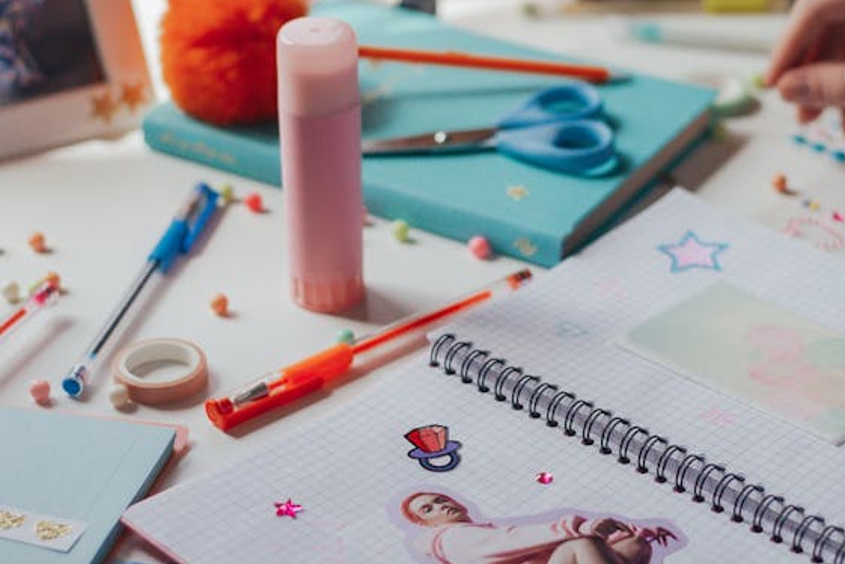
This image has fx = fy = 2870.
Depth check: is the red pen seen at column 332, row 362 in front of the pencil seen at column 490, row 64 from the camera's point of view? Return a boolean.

True

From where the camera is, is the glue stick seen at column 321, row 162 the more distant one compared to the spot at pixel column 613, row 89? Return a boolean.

False

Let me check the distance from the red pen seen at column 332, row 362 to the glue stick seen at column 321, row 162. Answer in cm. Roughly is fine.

7 cm.

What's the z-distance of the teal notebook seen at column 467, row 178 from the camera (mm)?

1045 mm.

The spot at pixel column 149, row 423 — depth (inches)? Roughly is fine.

36 in.

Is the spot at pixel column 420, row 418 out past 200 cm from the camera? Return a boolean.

False

